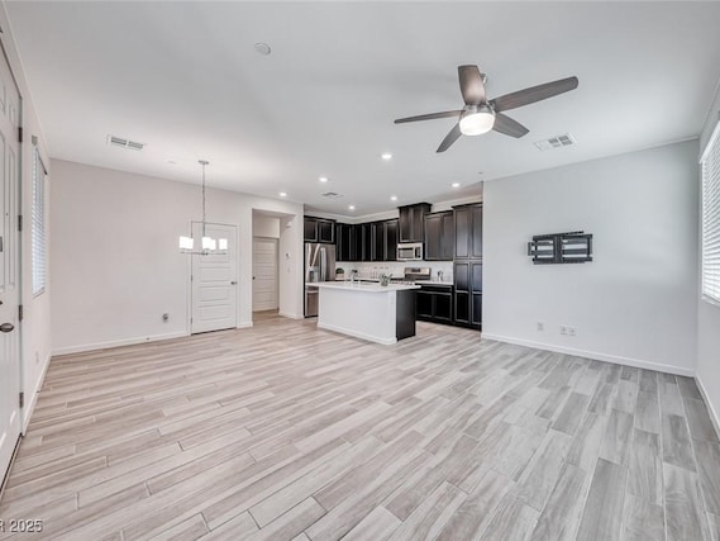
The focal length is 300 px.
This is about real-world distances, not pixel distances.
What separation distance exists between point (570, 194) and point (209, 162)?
5237mm

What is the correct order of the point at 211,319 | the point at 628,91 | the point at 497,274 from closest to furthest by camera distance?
the point at 628,91, the point at 497,274, the point at 211,319

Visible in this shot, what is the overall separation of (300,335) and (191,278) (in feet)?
7.38

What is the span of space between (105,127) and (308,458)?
394 cm

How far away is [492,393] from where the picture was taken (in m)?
2.96

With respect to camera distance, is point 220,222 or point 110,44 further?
point 220,222

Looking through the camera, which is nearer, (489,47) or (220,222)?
(489,47)

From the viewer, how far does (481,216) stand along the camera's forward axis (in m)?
5.83

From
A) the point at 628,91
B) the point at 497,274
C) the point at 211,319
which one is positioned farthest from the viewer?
the point at 211,319

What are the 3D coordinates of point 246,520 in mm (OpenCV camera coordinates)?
(-576, 1281, 1565)

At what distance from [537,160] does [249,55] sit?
148 inches

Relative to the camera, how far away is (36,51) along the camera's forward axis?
2.22 m

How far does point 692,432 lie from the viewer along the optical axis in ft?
7.21

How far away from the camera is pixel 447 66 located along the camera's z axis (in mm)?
2162

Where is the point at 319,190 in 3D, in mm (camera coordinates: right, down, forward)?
(-768, -1570, 5926)

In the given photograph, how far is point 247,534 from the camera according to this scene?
148 cm

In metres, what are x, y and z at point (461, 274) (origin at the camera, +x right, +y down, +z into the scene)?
(2.15, 0.08, 6.12)

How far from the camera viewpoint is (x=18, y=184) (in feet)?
7.83

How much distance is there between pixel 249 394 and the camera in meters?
3.05

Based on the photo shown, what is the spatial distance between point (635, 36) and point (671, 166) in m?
2.49

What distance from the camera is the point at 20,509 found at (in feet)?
5.53

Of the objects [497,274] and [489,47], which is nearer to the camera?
[489,47]

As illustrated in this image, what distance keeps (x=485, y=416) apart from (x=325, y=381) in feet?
5.49
